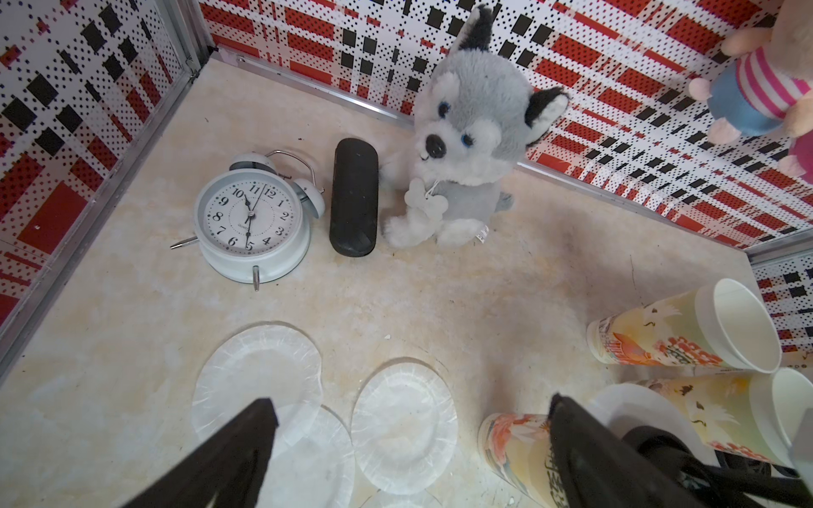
| left or right the grey plush dog | right |
| gripper move toward the round paper @ (405, 417) | left by 0.006 m, down by 0.215 m, forward by 0.147 m |
| left or right the alarm clock | left |
| fingertips to the grey plush dog along approach axis | 0.201 m |
| the grey plush dog offset above or below gripper aim (wrist camera) | up by 0.076 m |
